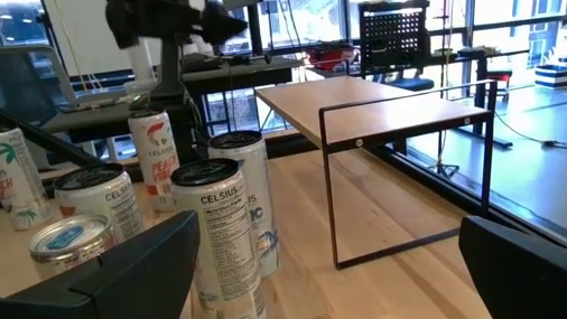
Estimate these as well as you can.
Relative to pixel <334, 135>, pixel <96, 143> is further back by 0.73 m.
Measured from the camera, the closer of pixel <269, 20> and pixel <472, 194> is pixel <472, 194>.
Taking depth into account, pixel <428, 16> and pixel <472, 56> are 0.55 m apart.
